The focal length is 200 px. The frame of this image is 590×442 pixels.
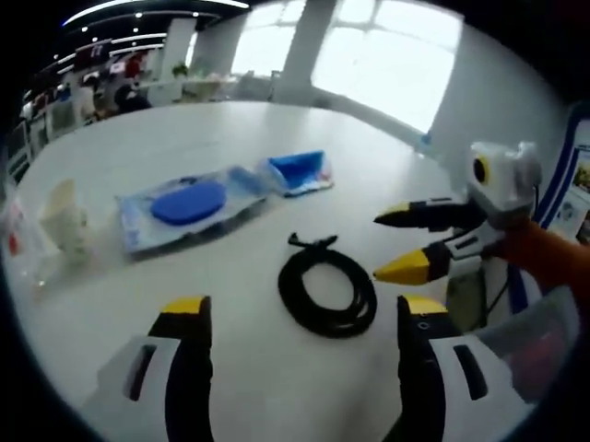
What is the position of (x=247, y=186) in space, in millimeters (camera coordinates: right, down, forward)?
(-81, -43, 277)

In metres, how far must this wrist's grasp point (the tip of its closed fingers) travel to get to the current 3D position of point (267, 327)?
0.061

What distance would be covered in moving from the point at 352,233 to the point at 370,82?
2.404m

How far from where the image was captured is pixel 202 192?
0.246 m

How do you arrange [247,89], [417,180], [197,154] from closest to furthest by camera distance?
[197,154], [417,180], [247,89]

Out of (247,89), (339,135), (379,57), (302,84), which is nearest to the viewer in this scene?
(339,135)

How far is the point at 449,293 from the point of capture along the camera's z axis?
23.2cm

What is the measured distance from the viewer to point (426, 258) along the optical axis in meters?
0.133

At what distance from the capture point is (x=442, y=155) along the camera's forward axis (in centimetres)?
162.0

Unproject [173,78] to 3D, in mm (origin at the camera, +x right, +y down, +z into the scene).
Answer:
(-2063, -2189, 2022)

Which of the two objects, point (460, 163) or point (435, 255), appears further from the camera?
point (460, 163)

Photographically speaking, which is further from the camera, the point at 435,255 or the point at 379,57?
the point at 379,57

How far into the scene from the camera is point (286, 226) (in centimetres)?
25.8

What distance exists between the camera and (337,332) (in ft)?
0.509

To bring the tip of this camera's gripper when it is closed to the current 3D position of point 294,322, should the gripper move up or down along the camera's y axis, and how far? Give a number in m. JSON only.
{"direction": "down", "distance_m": 0.048}

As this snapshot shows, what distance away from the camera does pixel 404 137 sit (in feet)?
6.091

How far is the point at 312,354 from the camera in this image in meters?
0.139

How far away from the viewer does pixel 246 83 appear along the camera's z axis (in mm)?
2034

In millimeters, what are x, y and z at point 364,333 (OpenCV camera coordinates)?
(62, 118, 163)

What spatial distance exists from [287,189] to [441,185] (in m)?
0.803

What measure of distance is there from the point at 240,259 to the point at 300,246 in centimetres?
7.0

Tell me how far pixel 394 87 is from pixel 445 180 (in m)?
1.533

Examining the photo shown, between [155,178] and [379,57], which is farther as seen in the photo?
[379,57]

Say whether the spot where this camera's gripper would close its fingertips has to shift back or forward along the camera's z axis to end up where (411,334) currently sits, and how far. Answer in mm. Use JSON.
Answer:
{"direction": "back", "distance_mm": 60}

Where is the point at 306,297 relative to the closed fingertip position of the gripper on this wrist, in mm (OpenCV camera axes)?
(6, 27, 50)

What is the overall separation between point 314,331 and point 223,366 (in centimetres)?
8.8

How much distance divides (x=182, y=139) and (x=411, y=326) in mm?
534
